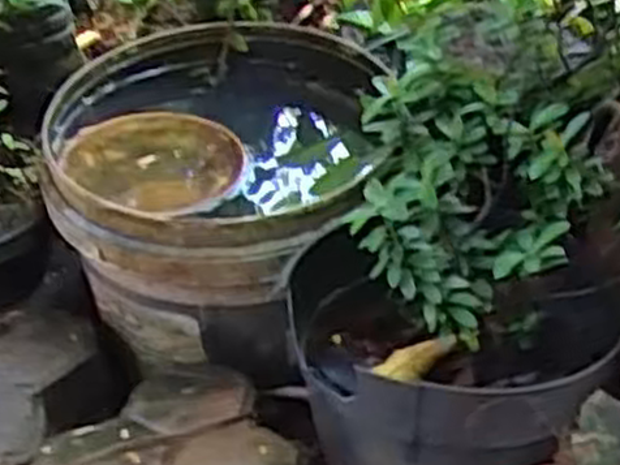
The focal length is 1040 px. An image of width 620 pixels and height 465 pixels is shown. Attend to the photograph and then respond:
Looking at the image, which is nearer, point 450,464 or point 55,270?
point 450,464

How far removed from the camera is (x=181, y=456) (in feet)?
2.413

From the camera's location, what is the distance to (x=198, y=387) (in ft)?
2.661

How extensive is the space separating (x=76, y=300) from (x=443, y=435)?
0.399 meters

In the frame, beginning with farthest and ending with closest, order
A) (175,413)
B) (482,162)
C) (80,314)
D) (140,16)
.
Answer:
(140,16)
(80,314)
(175,413)
(482,162)

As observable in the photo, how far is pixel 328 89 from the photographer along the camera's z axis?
946mm

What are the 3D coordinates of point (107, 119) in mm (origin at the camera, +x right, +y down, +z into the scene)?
(-171, -96, 880)

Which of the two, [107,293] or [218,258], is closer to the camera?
[218,258]

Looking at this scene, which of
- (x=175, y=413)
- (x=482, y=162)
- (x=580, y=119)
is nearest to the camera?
(x=580, y=119)

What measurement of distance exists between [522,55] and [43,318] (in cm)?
44.2

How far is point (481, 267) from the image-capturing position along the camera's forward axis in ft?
2.165

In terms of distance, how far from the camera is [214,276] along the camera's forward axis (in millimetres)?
761

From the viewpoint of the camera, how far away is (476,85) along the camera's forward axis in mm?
713

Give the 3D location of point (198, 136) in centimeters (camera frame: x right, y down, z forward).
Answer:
(-9.3, -8.0, 86.7)

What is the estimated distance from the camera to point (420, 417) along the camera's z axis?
63.0 centimetres

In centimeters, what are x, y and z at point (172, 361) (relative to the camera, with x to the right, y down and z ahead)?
(-11.2, 10.6, 85.1)

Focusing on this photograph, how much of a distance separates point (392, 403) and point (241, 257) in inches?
7.21

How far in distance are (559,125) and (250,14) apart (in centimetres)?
39.1

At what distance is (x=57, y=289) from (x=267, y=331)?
211mm

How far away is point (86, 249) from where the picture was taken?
79.3 centimetres

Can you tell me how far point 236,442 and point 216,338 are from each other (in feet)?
0.349

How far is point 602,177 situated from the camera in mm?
620

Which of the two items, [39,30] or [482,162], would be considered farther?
[39,30]
